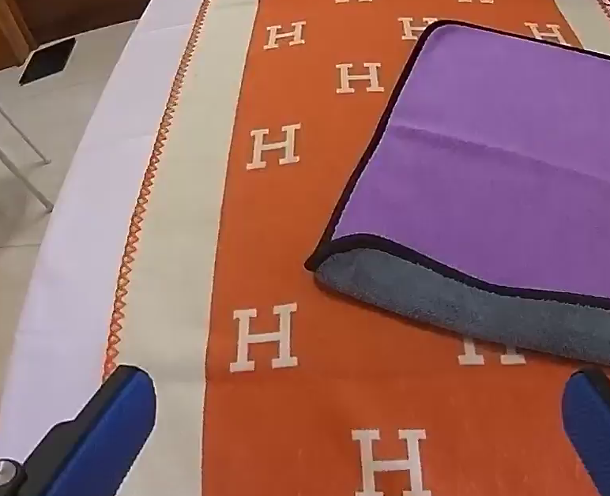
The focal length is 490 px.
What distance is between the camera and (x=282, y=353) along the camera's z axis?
1.040ft

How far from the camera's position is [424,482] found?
259mm

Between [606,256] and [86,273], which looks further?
[86,273]

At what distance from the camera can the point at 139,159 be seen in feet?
1.423

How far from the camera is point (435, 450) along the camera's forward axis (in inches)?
10.58

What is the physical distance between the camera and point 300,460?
0.278 m

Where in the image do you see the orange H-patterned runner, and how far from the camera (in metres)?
(325, 408), 0.293 metres

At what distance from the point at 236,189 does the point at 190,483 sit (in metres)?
0.231

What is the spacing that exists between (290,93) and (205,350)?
0.843 ft

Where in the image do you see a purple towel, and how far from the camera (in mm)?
(523, 172), 361 mm

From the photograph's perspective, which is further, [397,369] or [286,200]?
[286,200]

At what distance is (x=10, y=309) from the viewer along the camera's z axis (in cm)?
128.3

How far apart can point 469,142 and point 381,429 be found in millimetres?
243

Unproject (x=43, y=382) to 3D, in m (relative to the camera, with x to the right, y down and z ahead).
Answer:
(-0.204, 0.104, 0.327)

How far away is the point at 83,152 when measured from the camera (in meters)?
0.455

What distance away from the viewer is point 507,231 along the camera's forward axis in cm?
33.5

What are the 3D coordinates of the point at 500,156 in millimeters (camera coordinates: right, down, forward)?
(160, -75, 372)

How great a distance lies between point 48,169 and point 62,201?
1.347 m

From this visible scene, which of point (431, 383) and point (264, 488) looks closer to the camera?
point (264, 488)
